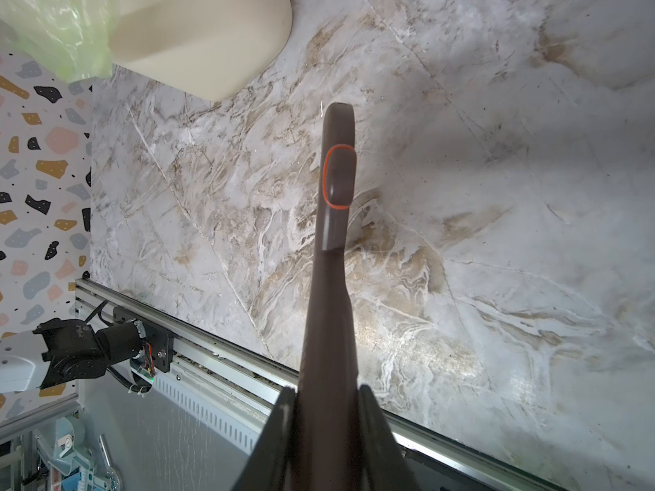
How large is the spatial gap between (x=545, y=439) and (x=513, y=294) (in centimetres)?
11.4

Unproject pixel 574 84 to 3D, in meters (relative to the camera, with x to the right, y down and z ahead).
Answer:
(0.193, -0.118, 0.216)

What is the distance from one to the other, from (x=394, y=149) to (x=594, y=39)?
16.3cm

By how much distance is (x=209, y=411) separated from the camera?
0.443 metres

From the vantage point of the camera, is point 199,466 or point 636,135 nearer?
point 636,135

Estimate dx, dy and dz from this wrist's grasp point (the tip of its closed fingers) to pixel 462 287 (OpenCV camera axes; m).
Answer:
(0.128, -0.013, 0.165)

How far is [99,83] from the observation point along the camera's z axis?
597 millimetres

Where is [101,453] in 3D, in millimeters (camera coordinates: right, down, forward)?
(-523, 450, 638)

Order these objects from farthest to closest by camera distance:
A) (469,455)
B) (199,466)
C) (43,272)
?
(43,272)
(199,466)
(469,455)

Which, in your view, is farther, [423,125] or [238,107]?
[238,107]

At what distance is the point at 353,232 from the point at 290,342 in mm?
162

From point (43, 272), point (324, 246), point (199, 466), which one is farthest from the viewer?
point (43, 272)

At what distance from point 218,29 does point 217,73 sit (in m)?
0.062

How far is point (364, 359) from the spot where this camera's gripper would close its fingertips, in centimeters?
23.1

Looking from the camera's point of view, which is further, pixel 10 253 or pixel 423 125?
pixel 10 253

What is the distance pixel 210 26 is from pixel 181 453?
604 millimetres

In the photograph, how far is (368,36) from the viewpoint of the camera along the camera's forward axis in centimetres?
29.6

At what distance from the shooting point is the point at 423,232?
0.276m

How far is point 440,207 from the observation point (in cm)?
26.7

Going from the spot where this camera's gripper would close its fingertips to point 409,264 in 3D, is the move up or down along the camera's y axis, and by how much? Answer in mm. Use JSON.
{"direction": "up", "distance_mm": 32}

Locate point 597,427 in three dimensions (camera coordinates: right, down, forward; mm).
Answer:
(209, 132, 216)

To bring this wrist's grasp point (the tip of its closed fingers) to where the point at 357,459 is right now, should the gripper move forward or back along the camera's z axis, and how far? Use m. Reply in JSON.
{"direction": "back", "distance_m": 0.023}

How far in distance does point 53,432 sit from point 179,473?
548 mm

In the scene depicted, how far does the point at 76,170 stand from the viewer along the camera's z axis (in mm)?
664

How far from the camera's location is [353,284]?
0.315 meters

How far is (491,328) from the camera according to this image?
0.818 ft

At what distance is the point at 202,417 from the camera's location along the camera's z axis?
0.453 meters
